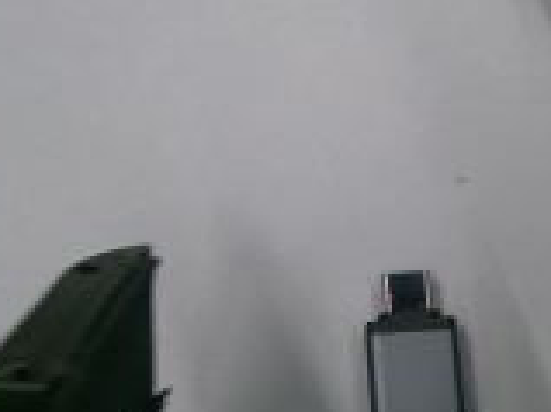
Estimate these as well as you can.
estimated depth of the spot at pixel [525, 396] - 12 centimeters
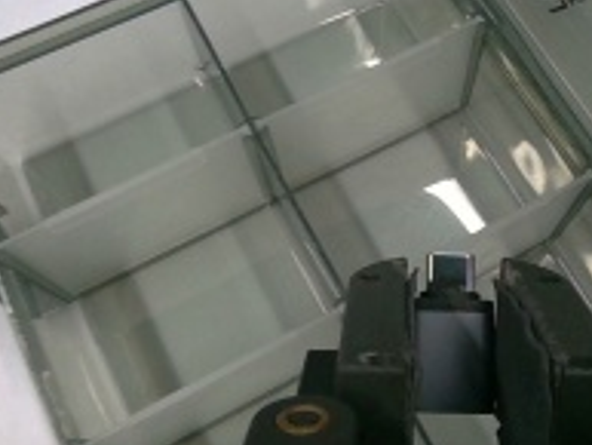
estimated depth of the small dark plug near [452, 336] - 9 centimeters
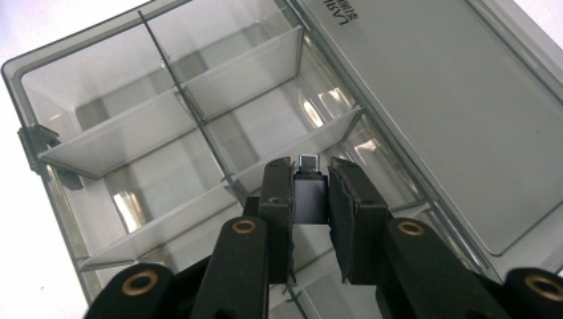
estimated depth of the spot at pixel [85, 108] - 17 centimeters
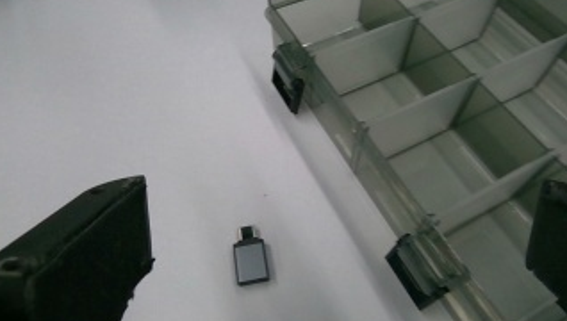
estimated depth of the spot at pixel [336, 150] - 21 centimeters
